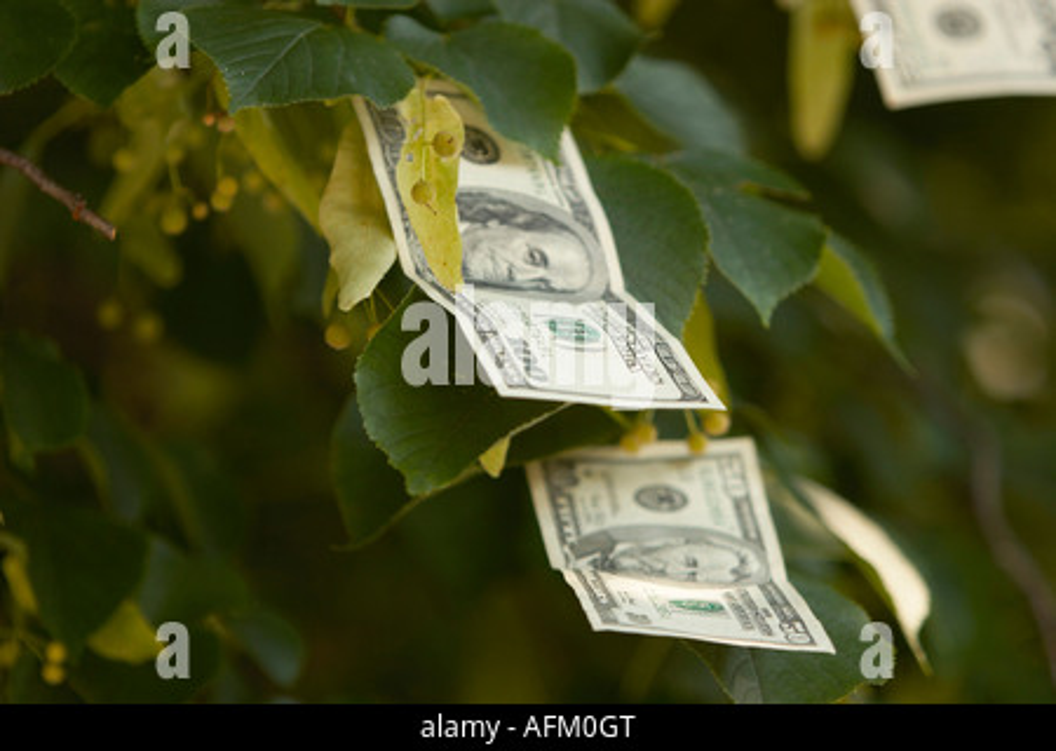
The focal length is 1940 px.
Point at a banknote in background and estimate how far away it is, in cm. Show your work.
Location: (536, 273)
Edge pixels: (362, 99), (653, 404)
Span in the image = √((653 - 362)² + (404 - 99)²) = 422 px
Physical span ≈ 13.3 cm
Depth = focal length · physical span / span in the image = 1940 · 13.3 / 422 = 61.1 cm
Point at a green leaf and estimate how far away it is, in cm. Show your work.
Location: (432, 411)
Edge pixels: (360, 362), (486, 449)
Span in the image = √((486 - 360)² + (449 - 362)²) = 153 px
Physical span ≈ 4.5 cm
Depth = focal length · physical span / span in the image = 1940 · 4.5 / 153 = 57.1 cm
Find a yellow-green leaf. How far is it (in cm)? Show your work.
Location: (432, 181)
Edge pixels: (421, 88), (447, 287)
Span in the image = √((447 - 421)² + (287 - 88)²) = 201 px
Physical span ≈ 6.0 cm
Depth = focal length · physical span / span in the image = 1940 · 6.0 / 201 = 57.9 cm
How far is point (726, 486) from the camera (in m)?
0.690
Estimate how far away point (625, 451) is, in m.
0.685
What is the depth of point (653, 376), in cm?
58.2
